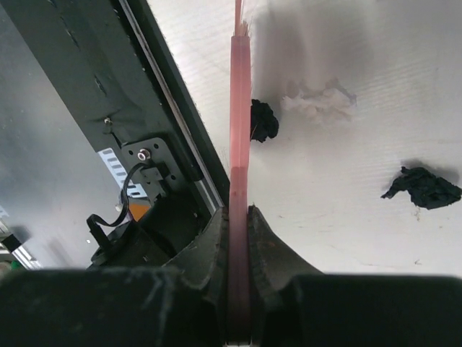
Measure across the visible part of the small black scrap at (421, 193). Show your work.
Physical size ~ 2.8 cm
Endpoints: (419, 206), (427, 171)
Apparent size = sqrt((427 - 419)**2 + (206 - 171)**2) = 36 px
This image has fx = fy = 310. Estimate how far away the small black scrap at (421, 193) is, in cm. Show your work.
Distance = focal length * physical size / apparent size = 310 * 2.8 / 36 = 24.1 cm
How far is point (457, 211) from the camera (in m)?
0.256
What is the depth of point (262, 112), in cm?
26.2
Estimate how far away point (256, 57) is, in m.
0.248
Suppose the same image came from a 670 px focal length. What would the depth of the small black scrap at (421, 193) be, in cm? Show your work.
Distance = focal length * physical size / apparent size = 670 * 2.8 / 36 = 52.1 cm
